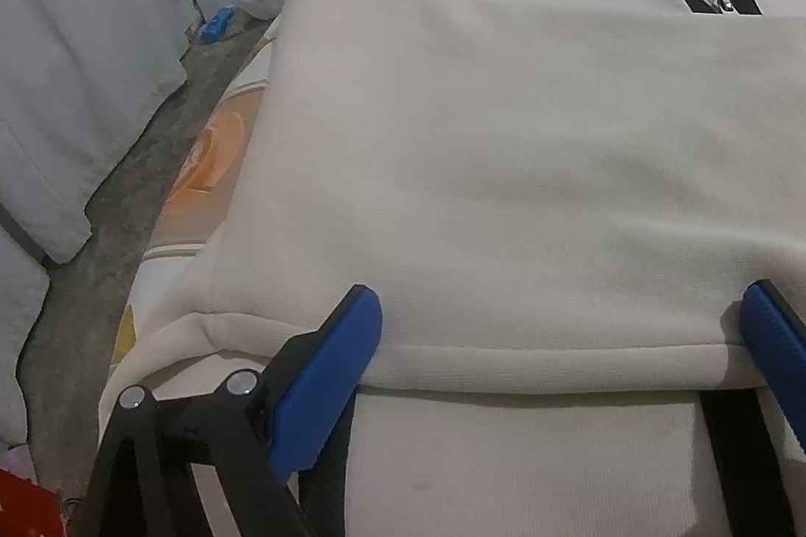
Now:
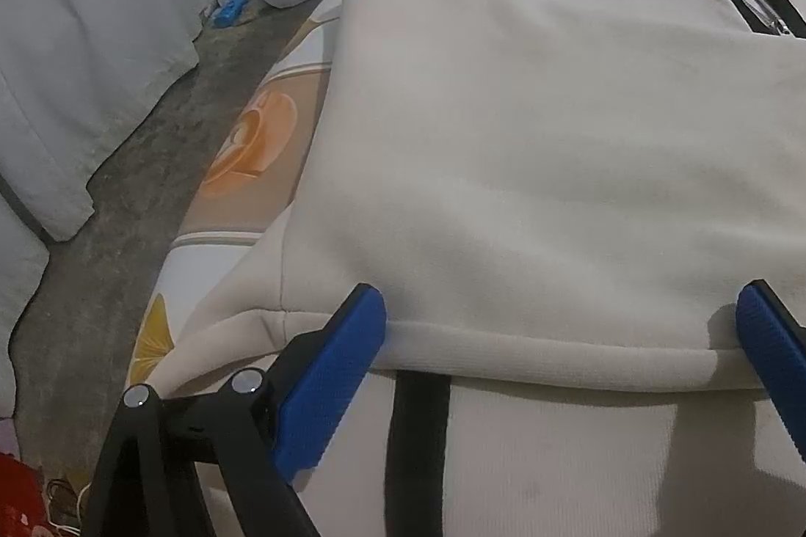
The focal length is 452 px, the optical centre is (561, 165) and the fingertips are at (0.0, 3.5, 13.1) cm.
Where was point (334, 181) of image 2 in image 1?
[265, 193]
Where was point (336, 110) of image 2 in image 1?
[266, 125]
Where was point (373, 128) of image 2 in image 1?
[298, 138]
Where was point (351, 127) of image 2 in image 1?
[279, 139]
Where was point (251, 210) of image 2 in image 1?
[200, 223]
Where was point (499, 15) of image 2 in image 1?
[431, 18]
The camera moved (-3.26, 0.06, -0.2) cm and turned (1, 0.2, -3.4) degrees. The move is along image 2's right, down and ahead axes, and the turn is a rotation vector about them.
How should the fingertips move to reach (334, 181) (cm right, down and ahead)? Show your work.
Match in image 1: (265, 193)
Lens distortion: too large to triangulate
Depth by eye ≈ 13.6 cm
Right of the camera ≈ -7.5 cm
Down from the camera ≈ 0.5 cm
Offset = (right, down, depth) - fingertips = (-7.5, 0.5, 13.6) - (0.0, 3.5, 13.1) = (-7.5, -3.0, 0.5) cm
Would closing now pinch that exact spot? no
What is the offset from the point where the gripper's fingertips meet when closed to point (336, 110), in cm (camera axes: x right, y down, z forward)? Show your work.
Match in image 1: (266, 125)
Lens distortion: too large to triangulate
Depth by eye ≈ 16.2 cm
Right of the camera ≈ -8.9 cm
Down from the camera ≈ -2.2 cm
Offset = (right, down, depth) - fingertips = (-8.9, -2.2, 16.2) - (0.0, 3.5, 13.1) = (-8.9, -5.7, 3.1) cm
Would closing now pinch that exact spot? no
